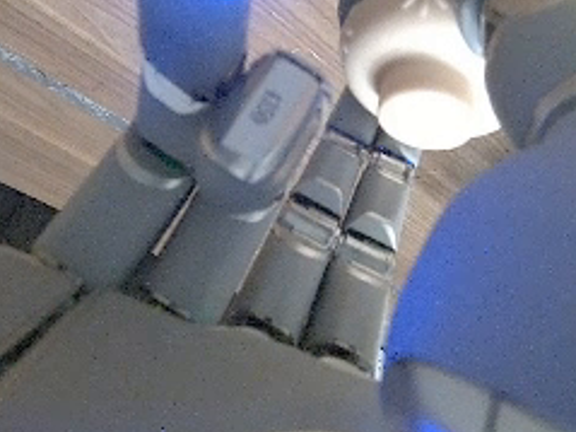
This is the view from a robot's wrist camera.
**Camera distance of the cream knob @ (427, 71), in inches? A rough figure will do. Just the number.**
5

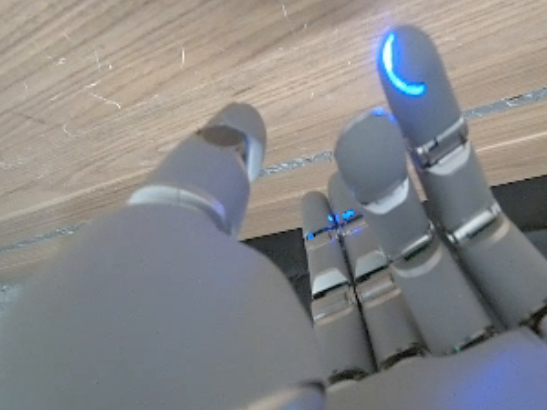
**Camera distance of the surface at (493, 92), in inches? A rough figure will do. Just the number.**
12

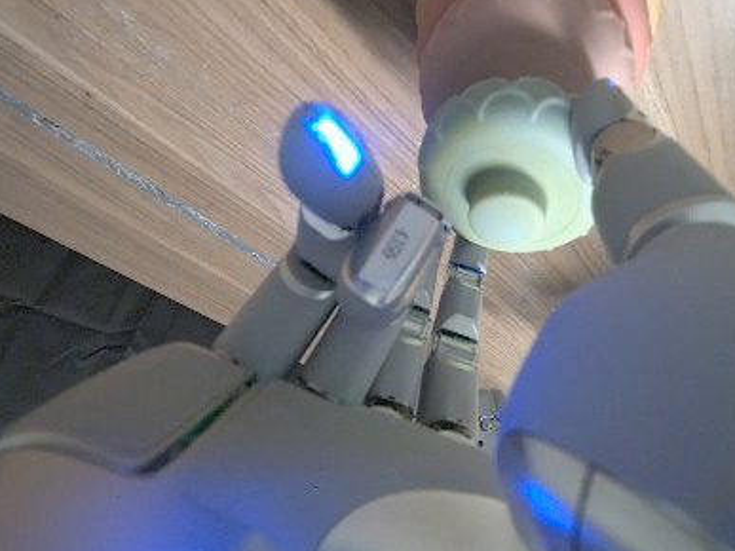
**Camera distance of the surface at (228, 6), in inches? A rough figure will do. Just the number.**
9

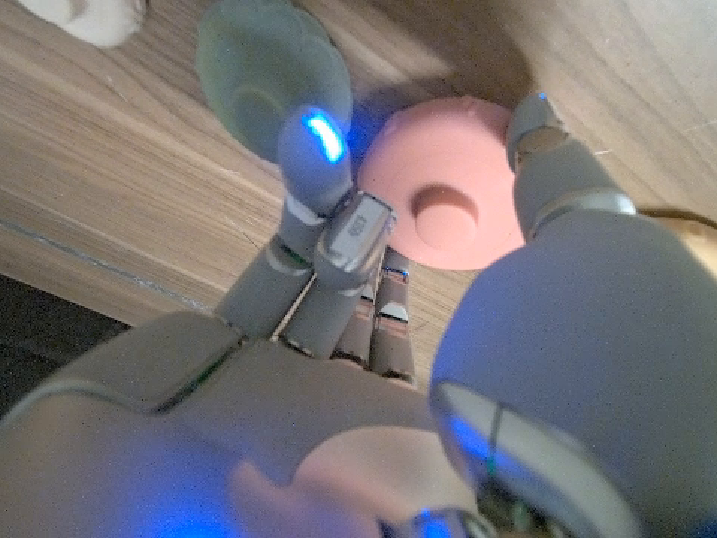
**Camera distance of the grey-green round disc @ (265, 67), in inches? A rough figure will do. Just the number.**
5

